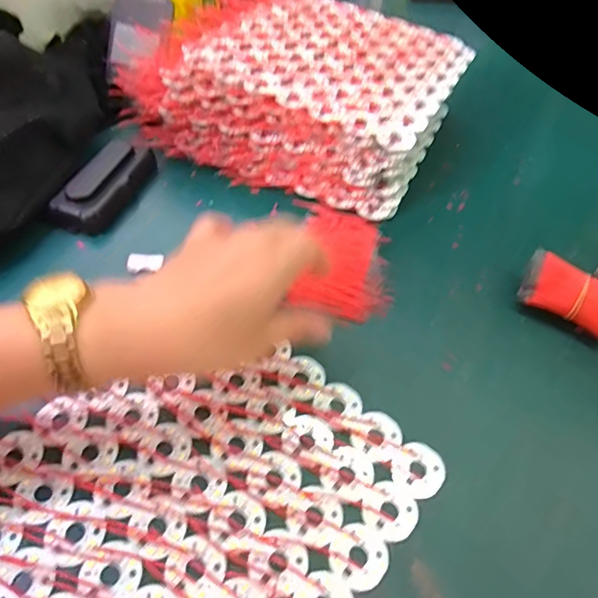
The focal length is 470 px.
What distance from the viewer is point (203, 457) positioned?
28.6cm

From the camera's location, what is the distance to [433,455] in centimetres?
29.3

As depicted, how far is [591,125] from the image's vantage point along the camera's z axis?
52.4 centimetres

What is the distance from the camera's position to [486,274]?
39.0 centimetres

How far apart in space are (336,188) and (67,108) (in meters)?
0.249

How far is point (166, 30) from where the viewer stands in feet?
1.494

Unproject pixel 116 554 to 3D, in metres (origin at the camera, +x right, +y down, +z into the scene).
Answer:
(-0.097, 0.136, 0.253)

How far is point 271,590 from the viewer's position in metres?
0.247

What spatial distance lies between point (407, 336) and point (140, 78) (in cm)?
33.6

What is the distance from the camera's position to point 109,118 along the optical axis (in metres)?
0.436

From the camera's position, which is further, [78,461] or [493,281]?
[493,281]

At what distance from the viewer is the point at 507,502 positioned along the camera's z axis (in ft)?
0.909

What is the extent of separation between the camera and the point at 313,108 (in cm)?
38.6

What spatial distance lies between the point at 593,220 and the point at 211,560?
0.427 m

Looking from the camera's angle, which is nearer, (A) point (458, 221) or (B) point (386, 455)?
(B) point (386, 455)

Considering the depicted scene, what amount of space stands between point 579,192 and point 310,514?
1.317 feet

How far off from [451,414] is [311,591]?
13.6 cm

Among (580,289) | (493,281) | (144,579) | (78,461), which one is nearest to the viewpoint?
(144,579)

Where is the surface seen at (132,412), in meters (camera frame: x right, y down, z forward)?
(-0.106, 0.072, 0.302)

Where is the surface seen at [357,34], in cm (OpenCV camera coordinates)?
(6.0, -27.0, 48.2)

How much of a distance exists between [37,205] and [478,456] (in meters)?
0.377

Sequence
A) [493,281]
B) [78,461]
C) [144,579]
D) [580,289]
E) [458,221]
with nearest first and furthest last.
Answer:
[144,579], [78,461], [580,289], [493,281], [458,221]

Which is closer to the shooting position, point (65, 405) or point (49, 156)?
point (65, 405)
